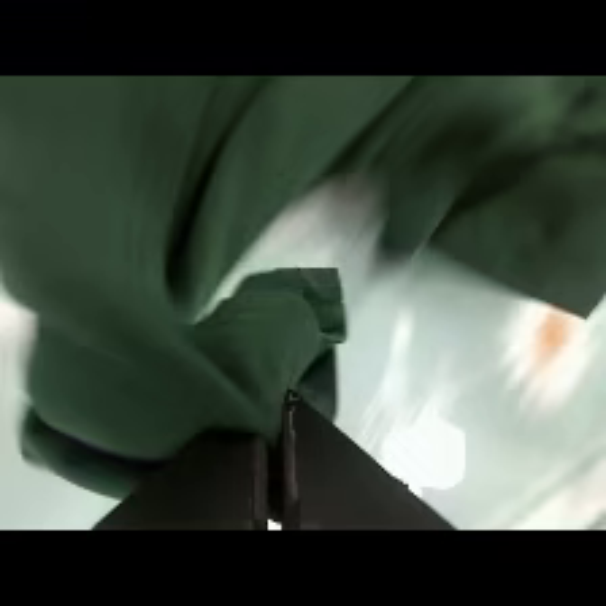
1. Please report the distance between the lens and the spot at <399, 355>. I need it in m. Just the number.
0.453
2. Please report the distance between the lens and the spot at <22, 501>. I need it in m. Just the number.
0.315
3. Please report the distance between the lens and the spot at <393, 453>. I need it in m. Just the number.
0.454
4. Please report the distance between the lens and the spot at <415, 472>. I need it in m. Just the number.
0.468
5. Please report the distance between the lens and the spot at <509, 336>. I need it in m. Just the number.
0.517
6. Please report the distance between the lens and the spot at <583, 442>. I need it in m. Just the number.
0.584
